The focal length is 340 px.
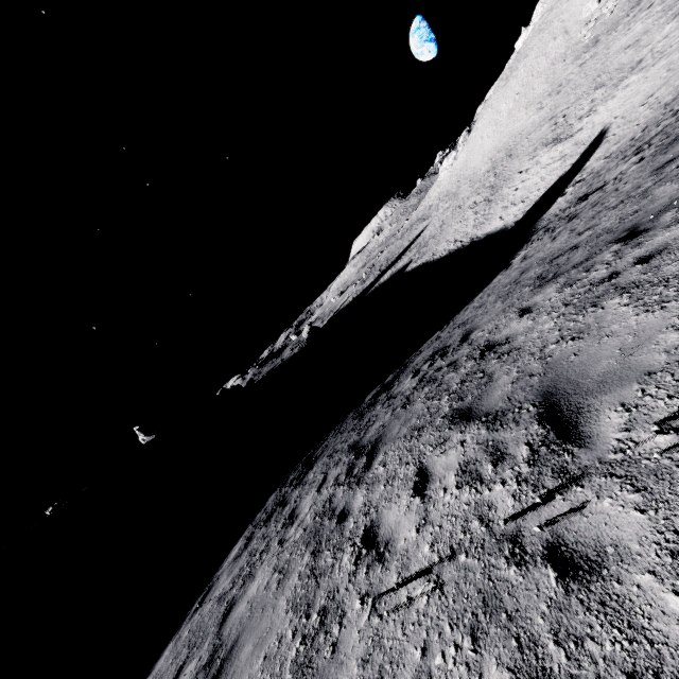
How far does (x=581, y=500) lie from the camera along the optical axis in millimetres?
2455

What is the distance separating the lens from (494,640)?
2242 mm

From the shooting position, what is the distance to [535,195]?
2956 cm

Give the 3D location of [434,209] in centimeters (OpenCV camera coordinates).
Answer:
(2099, -2873, 7506)

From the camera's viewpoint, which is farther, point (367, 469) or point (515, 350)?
point (367, 469)

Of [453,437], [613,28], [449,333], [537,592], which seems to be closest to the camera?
[537,592]

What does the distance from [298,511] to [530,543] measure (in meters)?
6.23

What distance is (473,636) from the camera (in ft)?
7.81

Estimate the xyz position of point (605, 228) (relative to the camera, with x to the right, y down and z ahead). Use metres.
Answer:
(5.73, -2.39, 7.32)

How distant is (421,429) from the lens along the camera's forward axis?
5793mm

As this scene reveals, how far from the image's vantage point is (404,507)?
434 cm

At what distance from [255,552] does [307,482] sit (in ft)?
6.64

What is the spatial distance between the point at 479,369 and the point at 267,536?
6.37 meters

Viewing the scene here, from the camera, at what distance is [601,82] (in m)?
31.2

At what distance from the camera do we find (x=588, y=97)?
3200 centimetres

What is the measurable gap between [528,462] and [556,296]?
392cm

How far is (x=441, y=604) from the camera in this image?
279 centimetres

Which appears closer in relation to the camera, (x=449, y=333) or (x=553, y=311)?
(x=553, y=311)

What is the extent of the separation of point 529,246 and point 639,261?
14.5m

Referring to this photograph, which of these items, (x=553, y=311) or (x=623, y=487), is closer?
(x=623, y=487)

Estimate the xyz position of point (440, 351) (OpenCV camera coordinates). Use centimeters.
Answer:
(301, 36, 1009)

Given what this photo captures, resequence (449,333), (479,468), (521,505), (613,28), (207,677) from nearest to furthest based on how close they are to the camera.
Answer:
(521,505) → (479,468) → (207,677) → (449,333) → (613,28)

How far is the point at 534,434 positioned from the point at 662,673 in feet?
6.47
